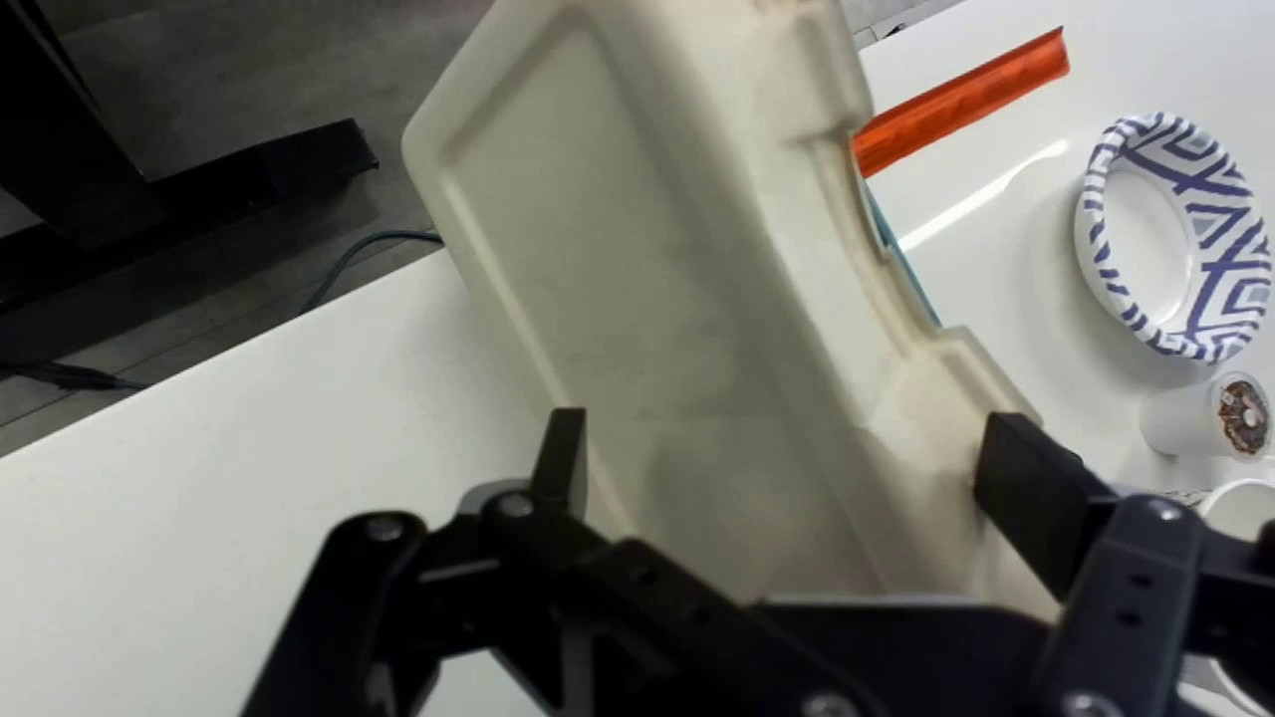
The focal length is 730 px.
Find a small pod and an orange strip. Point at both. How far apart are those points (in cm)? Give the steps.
Small pod: pixel (1204, 416), depth ≈ 40.0 cm
Orange strip: pixel (960, 99), depth ≈ 41.4 cm
Gap in the image plane ≈ 22.0 cm
Depth gap = 41.4 - 40.0 = 1.4 cm
Total distance = sqrt(gap in the image plane^2 + depth gap^2) = sqrt(22.0^2 + 1.4^2) = 22.0 cm
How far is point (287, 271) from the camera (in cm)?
108.6
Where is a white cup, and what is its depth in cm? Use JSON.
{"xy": [1239, 507], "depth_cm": 28.5}
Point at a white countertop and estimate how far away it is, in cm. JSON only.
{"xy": [248, 468], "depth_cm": 26.6}
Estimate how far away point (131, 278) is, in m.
1.01
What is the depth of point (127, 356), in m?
1.00
